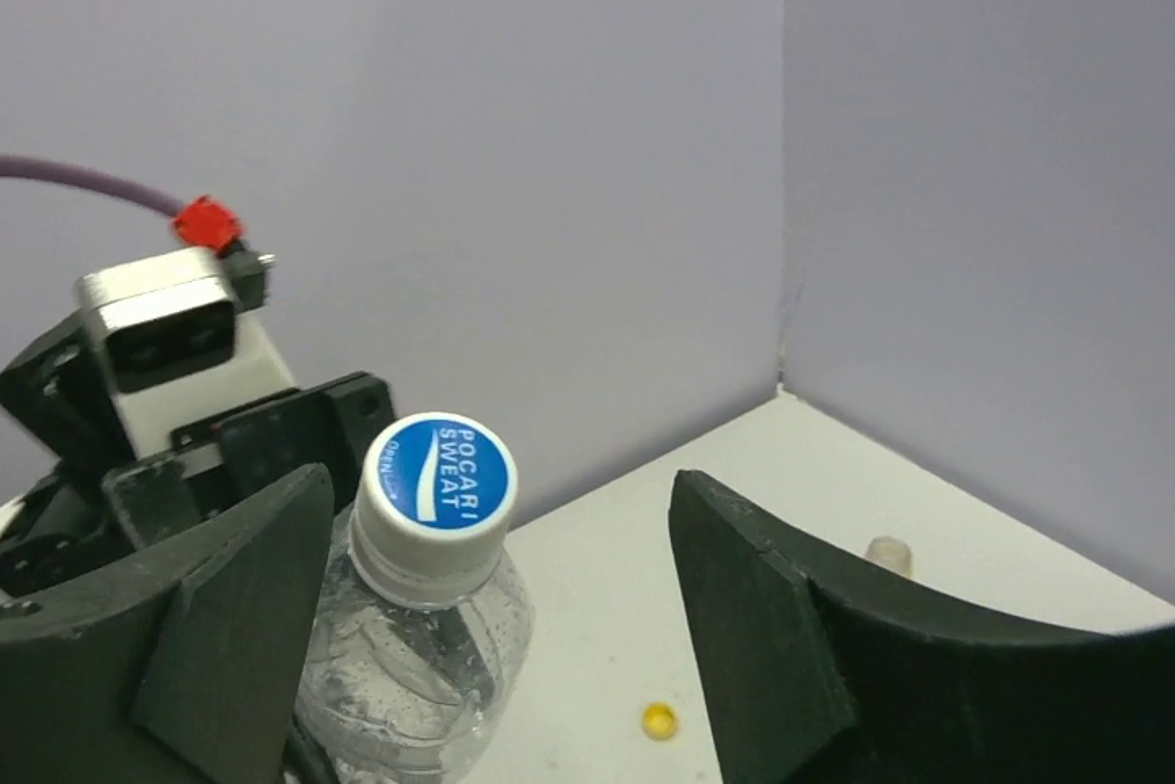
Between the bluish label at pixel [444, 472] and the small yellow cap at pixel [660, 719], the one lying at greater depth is the small yellow cap.
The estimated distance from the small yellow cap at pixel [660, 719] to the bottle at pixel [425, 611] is 0.565 m.
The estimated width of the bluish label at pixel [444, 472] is 0.025 m.
